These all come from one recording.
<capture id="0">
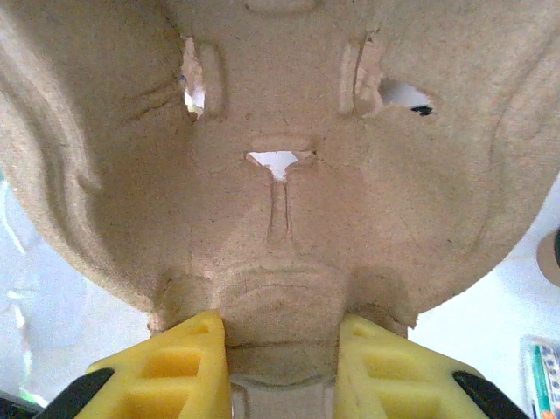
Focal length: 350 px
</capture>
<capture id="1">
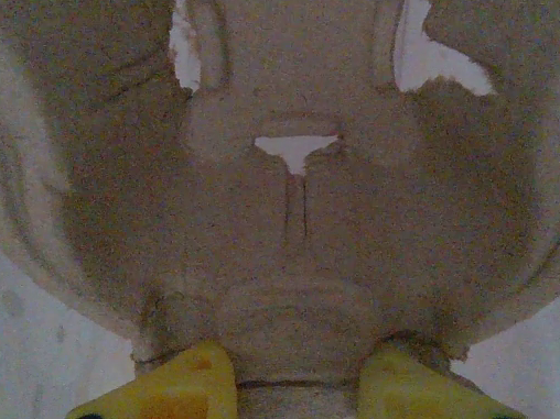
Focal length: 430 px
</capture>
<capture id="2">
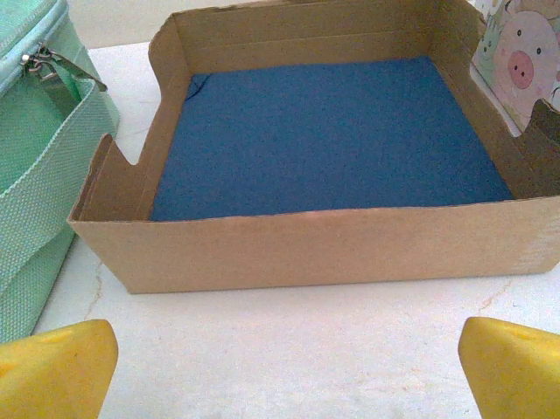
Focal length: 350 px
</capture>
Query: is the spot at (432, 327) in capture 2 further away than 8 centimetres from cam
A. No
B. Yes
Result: B
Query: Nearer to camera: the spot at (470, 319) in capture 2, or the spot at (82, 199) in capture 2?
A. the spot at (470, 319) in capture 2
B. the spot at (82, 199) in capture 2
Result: A
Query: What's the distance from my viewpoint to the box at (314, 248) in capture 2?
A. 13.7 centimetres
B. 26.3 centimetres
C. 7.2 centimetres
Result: A
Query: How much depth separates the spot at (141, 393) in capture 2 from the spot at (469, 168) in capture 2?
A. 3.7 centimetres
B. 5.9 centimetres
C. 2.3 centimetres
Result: B
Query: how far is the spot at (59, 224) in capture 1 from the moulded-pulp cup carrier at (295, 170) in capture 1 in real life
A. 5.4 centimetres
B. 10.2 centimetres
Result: A
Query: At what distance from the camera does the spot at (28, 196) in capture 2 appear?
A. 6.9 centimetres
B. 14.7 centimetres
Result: B
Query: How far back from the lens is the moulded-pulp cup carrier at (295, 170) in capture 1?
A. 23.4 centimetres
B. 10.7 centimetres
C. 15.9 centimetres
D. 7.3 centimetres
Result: B
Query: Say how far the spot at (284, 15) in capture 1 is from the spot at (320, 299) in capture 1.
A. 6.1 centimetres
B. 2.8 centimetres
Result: A
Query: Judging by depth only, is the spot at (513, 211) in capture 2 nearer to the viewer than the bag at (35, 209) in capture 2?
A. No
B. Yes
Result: B
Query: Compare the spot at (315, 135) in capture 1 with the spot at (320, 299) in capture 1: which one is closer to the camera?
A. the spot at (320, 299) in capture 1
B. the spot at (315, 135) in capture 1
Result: A
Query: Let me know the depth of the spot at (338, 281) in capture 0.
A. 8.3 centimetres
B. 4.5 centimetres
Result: A
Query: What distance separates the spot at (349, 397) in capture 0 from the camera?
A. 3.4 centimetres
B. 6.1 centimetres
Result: B
